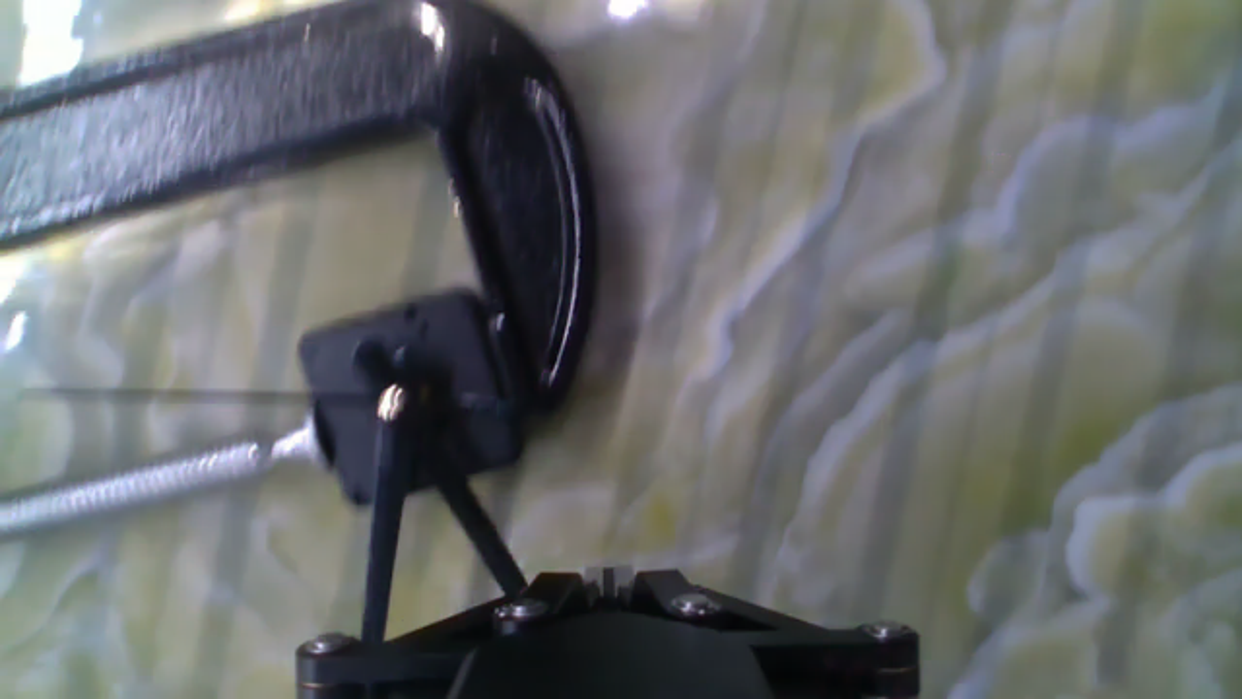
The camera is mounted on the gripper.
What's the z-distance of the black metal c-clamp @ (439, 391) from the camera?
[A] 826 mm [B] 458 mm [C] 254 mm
C
